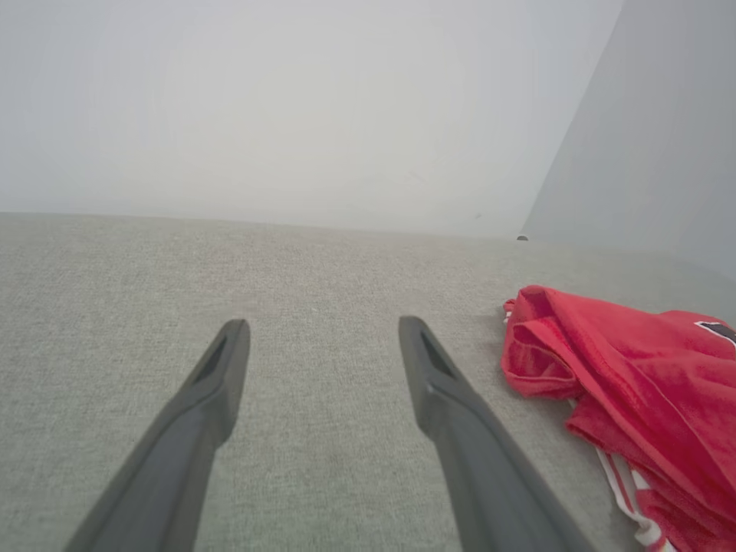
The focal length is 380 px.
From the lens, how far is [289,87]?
0.507 metres

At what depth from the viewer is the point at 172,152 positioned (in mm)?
508

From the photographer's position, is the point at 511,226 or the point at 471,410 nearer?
the point at 471,410

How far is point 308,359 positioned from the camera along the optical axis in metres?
0.233

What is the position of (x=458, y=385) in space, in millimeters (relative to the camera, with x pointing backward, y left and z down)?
(-79, -18, 22)

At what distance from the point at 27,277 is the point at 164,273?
0.097m

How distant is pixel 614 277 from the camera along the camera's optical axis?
429mm

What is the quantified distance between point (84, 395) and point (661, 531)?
28.4 cm

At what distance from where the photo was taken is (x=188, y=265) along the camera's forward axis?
0.967 ft

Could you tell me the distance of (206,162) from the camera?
20.80 inches

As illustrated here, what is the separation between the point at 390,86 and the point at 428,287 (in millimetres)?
360

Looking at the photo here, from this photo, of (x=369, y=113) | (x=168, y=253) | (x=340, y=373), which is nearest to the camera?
(x=340, y=373)

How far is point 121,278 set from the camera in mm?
265

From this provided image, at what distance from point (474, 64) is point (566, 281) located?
1.181ft

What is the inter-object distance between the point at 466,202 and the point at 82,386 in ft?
2.096

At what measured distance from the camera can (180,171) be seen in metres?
0.525

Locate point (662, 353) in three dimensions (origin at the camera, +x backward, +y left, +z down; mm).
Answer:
(-233, -171, 45)

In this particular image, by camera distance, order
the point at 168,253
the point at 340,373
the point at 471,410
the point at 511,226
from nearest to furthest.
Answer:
1. the point at 471,410
2. the point at 340,373
3. the point at 168,253
4. the point at 511,226

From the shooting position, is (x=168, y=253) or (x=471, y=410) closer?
(x=471, y=410)

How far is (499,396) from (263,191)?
466 mm

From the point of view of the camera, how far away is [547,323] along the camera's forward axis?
0.805 ft

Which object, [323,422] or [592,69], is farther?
[592,69]

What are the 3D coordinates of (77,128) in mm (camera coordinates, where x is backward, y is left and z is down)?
(-456, 390, -199)
